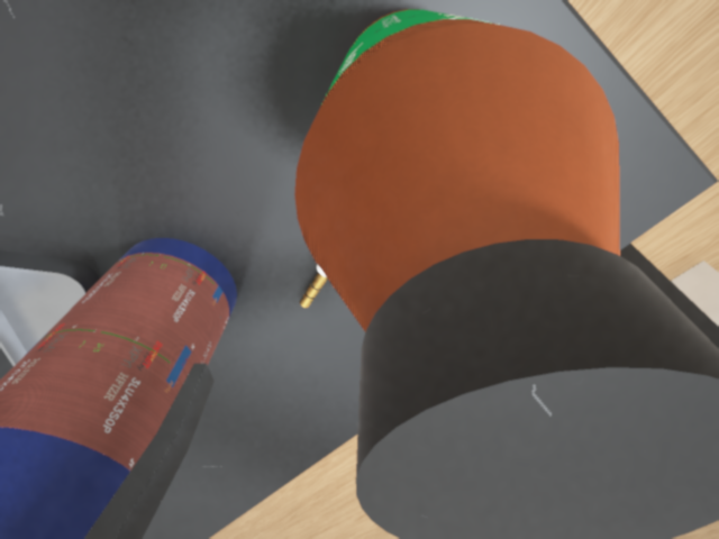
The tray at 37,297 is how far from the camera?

22.9 cm.

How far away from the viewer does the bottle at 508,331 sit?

2.3 cm.

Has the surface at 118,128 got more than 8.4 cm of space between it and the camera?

Yes.

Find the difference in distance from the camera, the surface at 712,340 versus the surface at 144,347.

25.4 cm.

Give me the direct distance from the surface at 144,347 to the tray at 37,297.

13.8 cm.

